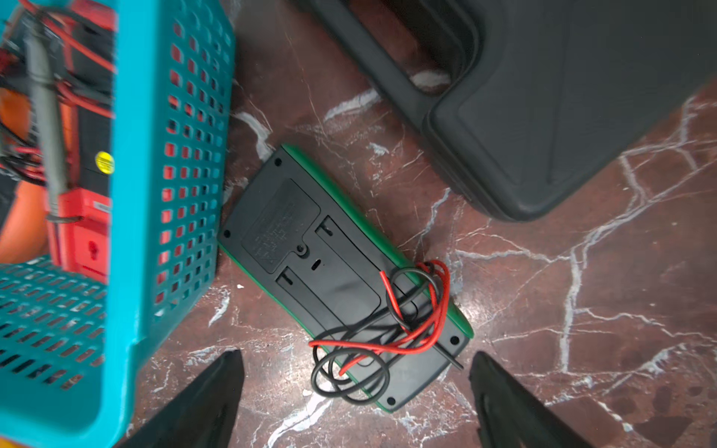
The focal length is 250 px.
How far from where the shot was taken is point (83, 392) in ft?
0.429

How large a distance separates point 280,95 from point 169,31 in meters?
0.097

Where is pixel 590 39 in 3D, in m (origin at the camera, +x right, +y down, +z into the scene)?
(0.098, -0.069, 0.103)

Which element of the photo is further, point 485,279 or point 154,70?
point 485,279

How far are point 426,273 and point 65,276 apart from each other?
0.265 meters

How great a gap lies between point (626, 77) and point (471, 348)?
16.9 centimetres

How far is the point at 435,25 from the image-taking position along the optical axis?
134 mm

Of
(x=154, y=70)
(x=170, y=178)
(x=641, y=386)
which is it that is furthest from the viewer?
(x=641, y=386)

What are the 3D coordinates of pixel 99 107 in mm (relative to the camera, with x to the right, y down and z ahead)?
(-143, -60, 142)

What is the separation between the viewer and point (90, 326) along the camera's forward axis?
0.165 metres

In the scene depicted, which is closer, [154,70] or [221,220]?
[154,70]

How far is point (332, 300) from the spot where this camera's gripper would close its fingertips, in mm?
74

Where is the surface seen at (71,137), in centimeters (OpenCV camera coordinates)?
(-17.4, -4.8, 15.6)

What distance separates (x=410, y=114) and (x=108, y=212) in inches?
7.90

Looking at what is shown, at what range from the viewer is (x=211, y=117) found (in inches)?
6.49

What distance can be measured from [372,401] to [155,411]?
225 millimetres

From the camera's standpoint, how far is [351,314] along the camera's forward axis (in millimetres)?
166

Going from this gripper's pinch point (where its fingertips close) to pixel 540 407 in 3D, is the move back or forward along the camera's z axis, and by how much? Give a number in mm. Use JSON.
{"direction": "back", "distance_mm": 28}

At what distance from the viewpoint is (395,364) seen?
6.34 inches

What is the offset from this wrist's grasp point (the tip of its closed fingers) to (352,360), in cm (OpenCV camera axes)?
(0.0, 3.3, 6.7)

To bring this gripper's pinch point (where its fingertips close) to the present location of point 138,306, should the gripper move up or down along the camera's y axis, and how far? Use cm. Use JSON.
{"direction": "up", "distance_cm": 1.8}

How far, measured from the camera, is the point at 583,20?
10.2cm

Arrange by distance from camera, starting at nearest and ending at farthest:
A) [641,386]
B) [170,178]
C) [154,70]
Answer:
[154,70]
[170,178]
[641,386]

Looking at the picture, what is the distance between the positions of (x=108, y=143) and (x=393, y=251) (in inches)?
7.34

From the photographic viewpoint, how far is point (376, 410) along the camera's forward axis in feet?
0.674

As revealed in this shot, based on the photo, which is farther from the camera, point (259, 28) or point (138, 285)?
point (259, 28)

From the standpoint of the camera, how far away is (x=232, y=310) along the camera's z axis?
0.217 metres
